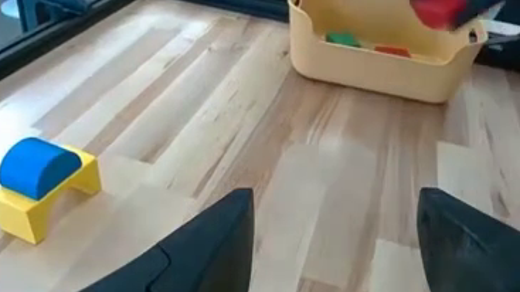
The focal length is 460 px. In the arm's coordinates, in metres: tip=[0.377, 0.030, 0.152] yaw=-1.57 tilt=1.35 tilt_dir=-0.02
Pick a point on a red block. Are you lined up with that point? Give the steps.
Red block: at (441, 7)
Going straight down, the gripper lands: below the image
Gap right in the image ≈ 0.102 m
Gap up in the image ≈ 0.270 m
Image right, in the arm's axes = (cos(yaw), sin(yaw)) = (cos(-1.57), sin(-1.57)) = (0.001, -1.000)
Image up, in the arm's axes = (-sin(yaw), cos(yaw)) = (1.000, 0.001)
Move = gap right · image right + gap up · image up = 0.102 · (0.001, -1.000) + 0.270 · (1.000, 0.001) = (0.270, -0.102) m
New position = tip + move = (0.377, 0.030) + (0.270, -0.102) = (0.647, -0.072) m
Distance to move = √(0.270² + (-0.102)²) = 0.289 m
Lined up (within 0.02 m)? 0.289 ≥ 0.02, so no
